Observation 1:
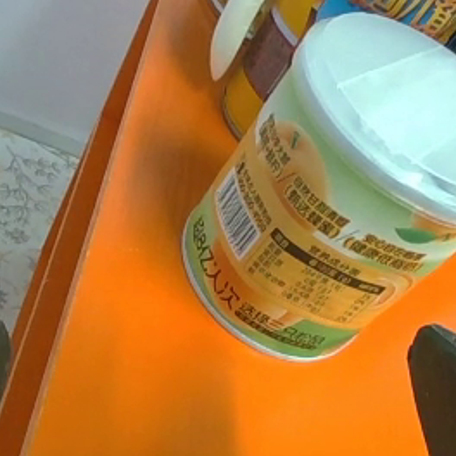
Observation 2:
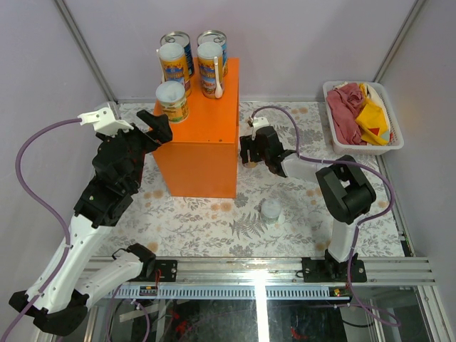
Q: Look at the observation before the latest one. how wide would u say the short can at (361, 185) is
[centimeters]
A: 6.6 cm
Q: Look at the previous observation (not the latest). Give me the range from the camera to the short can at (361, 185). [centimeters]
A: 16.8 cm
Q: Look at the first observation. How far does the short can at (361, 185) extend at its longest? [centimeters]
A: 10.9 cm
